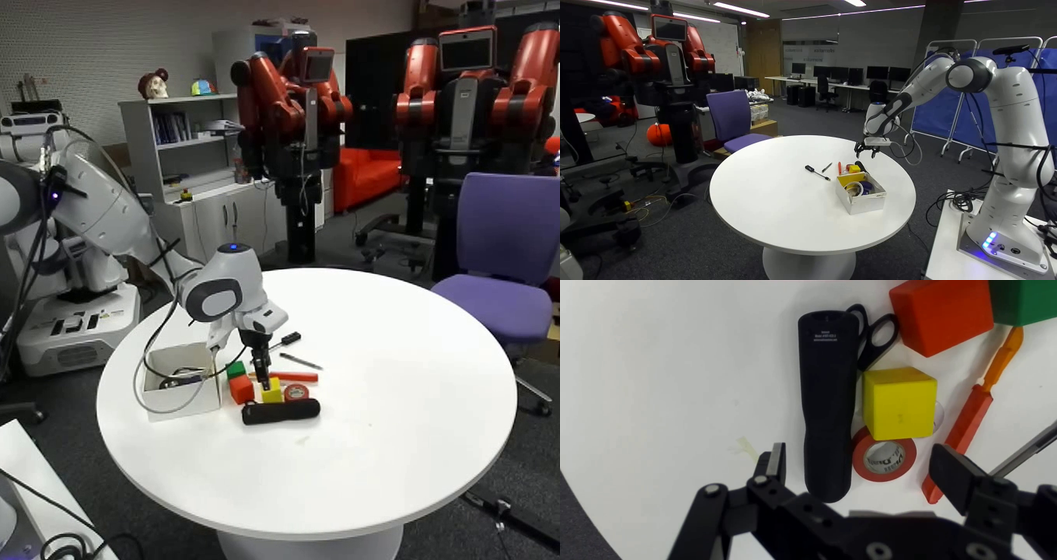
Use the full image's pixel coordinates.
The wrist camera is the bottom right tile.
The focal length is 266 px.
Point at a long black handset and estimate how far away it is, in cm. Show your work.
Location: (828, 404)
Opposite edges: (802, 407), (854, 405)
Size in pixels = √((854 − 802)² + (407 − 405)²) = 52 px
Real size ≈ 4.8 cm
Depth = focal length × real size ÷ size in pixels = 266 × 4.8 ÷ 52 = 24.6 cm
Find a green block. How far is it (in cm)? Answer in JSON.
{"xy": [1023, 299], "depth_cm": 18.0}
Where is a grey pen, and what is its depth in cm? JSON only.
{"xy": [1026, 451], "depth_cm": 29.4}
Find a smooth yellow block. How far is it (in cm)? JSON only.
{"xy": [899, 406], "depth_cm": 21.2}
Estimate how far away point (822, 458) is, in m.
0.27
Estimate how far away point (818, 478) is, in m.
0.28
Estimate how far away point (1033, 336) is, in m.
0.24
